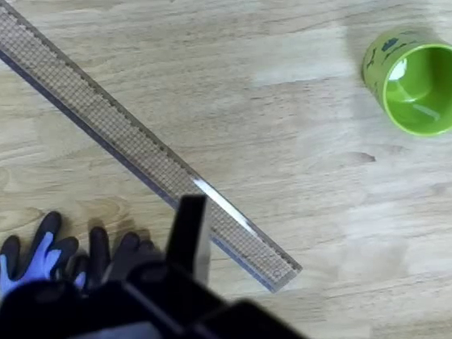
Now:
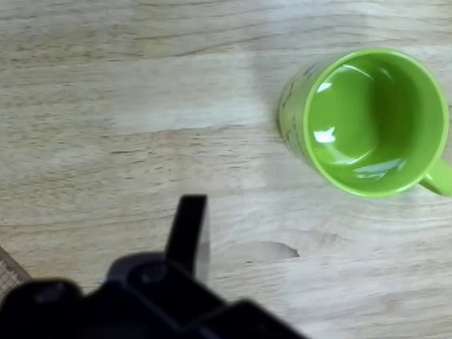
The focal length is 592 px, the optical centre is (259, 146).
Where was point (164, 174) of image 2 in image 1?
[284, 111]
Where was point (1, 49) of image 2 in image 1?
[176, 35]
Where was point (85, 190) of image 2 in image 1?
[234, 123]
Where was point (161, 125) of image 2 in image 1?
[282, 79]
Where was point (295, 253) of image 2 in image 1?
[373, 159]
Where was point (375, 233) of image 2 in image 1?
[429, 145]
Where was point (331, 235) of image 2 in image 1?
[398, 146]
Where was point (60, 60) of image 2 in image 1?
[214, 39]
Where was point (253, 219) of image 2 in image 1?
[345, 138]
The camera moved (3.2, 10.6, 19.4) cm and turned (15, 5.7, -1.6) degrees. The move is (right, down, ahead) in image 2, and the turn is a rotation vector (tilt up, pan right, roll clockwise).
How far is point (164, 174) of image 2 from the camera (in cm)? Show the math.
Same point in image 1: (284, 111)
Lens distortion: small
Without the rotation = (284, 111) rotated by (-15, -5.7, 1.6) degrees = (223, 268)
Shift in y = 268 - 174 = 94 px
Pixels from centre = 268 - 146 = 122 px
Depth = (focal length × move down - pixels from centre × move ahead) / shift = (592 × 10.6 - 122 × 19.4) / 94 = (6275.2 - 2366.8) / 94 = 3908.4 / 94 = 41.6 cm
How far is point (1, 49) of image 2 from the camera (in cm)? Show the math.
Same point in image 1: (176, 35)
Lens distortion: small
Without the rotation = (176, 35) rotated by (-15, -5.7, 1.6) degrees = (117, 188)
Shift in y = 188 - 49 = 139 px
Pixels from centre = 188 - 146 = 42 px
Depth = (focal length × move down - pixels from centre × move ahead) / shift = (592 × 10.6 - 42 × 19.4) / 139 = (6275.2 - 814.8) / 139 = 5460.4 / 139 = 39.3 cm
